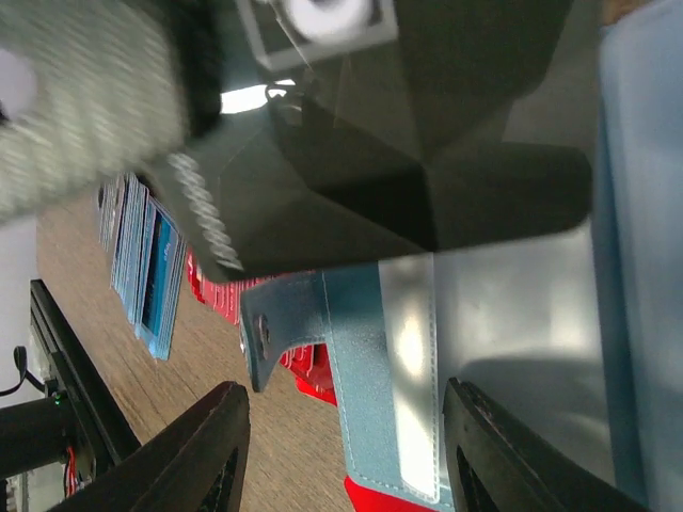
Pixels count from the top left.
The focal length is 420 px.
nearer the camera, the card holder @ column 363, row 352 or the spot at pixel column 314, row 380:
card holder @ column 363, row 352
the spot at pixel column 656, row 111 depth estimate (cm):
8
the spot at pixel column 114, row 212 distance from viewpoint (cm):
29
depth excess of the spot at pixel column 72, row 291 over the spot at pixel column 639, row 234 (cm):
34
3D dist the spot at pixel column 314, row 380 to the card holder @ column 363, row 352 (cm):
4
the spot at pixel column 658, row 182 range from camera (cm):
8
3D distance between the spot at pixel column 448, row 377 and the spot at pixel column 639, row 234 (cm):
5
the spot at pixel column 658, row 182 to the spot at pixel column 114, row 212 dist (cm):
31
